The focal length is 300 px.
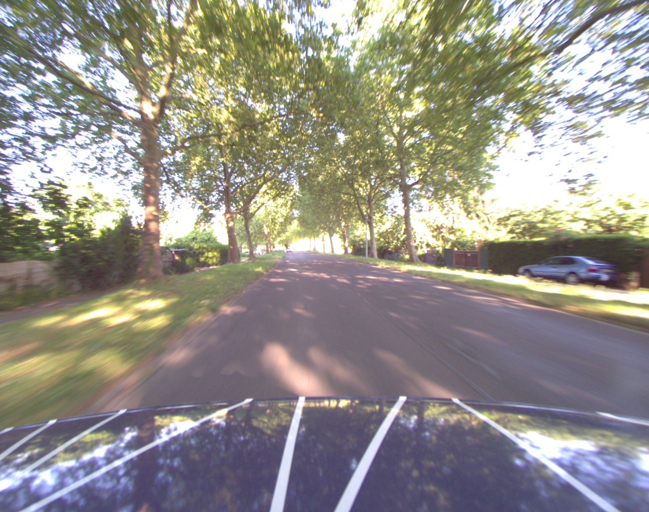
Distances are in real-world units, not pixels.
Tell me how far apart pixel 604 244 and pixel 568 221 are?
268 inches

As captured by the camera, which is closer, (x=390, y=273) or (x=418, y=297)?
(x=418, y=297)

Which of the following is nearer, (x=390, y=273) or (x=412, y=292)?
(x=412, y=292)

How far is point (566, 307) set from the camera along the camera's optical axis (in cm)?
735

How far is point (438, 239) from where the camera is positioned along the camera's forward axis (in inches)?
1350

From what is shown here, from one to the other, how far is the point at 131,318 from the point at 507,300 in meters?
9.50

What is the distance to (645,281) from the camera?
13590mm

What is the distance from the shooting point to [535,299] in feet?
27.3

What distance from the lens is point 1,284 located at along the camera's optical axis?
403 inches

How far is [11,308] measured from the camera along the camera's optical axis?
992cm

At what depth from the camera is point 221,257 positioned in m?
37.4

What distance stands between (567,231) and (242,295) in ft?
59.1

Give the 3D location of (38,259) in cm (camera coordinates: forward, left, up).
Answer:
(1389, 1441, -15)

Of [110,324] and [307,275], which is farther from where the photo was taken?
[307,275]

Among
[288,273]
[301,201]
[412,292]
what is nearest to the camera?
[412,292]

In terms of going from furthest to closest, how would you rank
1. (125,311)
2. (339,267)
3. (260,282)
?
(339,267) → (260,282) → (125,311)

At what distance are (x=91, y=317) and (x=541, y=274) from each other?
752 inches

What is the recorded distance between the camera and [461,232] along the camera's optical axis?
32203 mm

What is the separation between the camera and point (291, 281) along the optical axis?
13957mm

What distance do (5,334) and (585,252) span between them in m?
22.0

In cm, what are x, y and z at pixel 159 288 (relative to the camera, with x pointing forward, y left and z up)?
(1020, 592, -116)

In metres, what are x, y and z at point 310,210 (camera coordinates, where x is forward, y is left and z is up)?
(51.76, 2.74, 8.06)

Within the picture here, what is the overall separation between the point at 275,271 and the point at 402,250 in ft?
85.1
